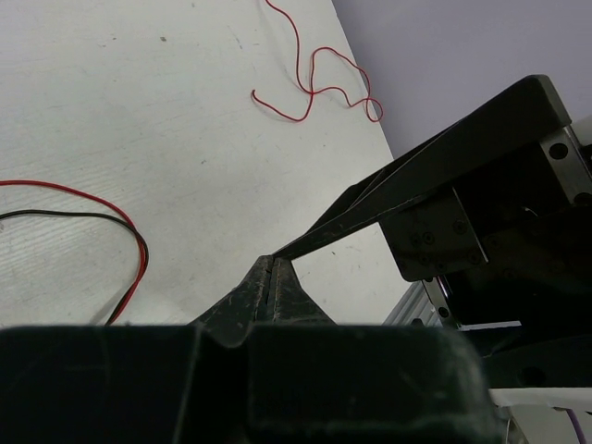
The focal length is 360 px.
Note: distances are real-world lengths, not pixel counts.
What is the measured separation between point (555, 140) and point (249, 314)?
0.12 m

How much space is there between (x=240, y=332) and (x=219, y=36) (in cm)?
46.7

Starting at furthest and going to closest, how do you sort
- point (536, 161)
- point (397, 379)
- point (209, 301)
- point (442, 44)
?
point (442, 44)
point (209, 301)
point (536, 161)
point (397, 379)

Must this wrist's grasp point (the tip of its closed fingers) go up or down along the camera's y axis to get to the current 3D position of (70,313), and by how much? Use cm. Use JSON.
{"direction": "down", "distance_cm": 5.5}

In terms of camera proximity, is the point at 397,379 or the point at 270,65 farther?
the point at 270,65

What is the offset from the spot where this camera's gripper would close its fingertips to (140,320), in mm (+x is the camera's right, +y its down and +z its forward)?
(-131, 70, 182)

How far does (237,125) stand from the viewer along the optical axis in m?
0.45

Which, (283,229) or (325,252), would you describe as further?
(325,252)

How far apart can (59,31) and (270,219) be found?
28.4 cm

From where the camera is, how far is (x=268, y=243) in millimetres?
453

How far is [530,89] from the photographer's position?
12.0 centimetres

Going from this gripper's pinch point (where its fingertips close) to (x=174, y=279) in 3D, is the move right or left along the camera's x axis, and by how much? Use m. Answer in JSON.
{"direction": "left", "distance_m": 0.109}

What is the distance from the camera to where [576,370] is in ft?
0.40

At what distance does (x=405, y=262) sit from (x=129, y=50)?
34.7 centimetres

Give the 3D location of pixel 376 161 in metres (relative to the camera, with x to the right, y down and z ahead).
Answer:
(0.158, -0.117, 0.662)

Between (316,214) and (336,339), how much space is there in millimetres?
494

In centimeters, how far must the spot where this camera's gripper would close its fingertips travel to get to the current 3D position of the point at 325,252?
37.8

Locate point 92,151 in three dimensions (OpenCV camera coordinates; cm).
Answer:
(-17.9, -6.7, 32.7)

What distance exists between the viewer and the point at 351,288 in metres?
0.55

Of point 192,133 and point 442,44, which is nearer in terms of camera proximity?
point 192,133

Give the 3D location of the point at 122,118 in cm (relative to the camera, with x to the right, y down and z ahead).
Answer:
(-16.2, -10.4, 35.1)

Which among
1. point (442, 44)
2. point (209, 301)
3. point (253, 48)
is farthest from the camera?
point (442, 44)

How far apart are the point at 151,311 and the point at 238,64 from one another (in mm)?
323

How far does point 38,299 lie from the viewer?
28.1 centimetres

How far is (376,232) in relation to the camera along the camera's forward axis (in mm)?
625

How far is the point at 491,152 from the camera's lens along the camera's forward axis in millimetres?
128

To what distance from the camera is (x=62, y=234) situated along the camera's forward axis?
0.30 m
